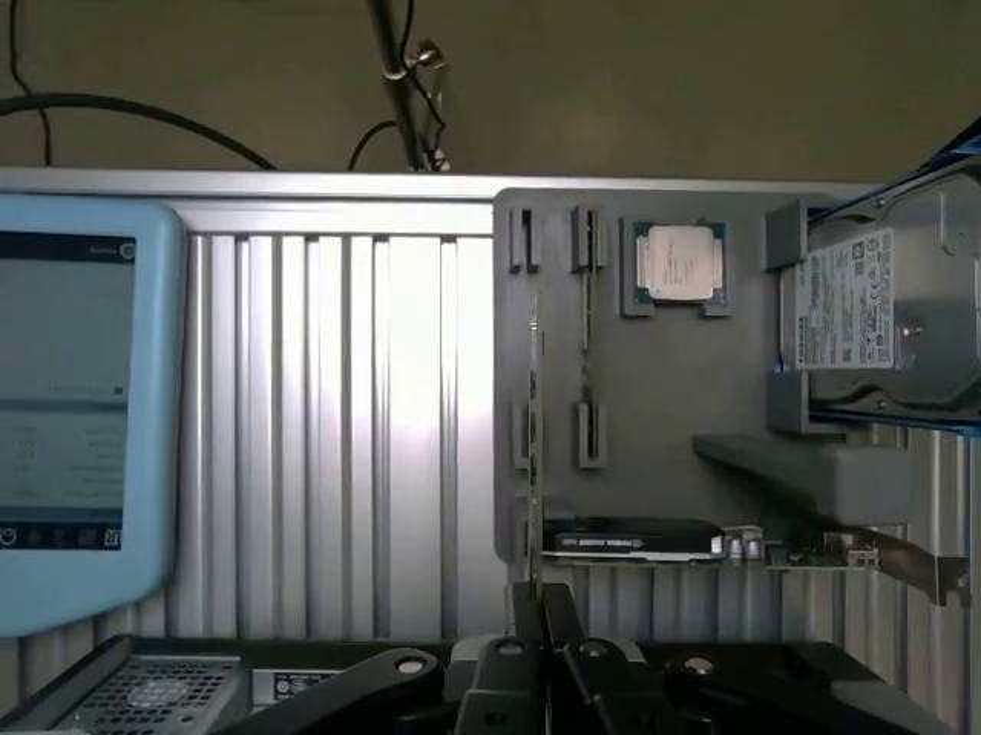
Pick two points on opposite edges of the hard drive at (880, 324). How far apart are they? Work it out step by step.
Physical size ≈ 10.5 cm
Edge pixels: (880, 190), (880, 420)
Size in the image = 420 - 190 = 230 px
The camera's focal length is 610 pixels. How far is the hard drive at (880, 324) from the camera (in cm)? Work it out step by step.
Distance from the camera = focal length * physical size / size in the image = 610 * 10.5 / 230 = 27.8 cm
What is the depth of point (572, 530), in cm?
28.4
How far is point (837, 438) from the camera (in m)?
0.36
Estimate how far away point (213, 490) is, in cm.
34.5
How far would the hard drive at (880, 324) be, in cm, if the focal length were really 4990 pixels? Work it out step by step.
Distance from the camera = focal length * physical size / size in the image = 4990 * 10.5 / 230 = 227.8 cm
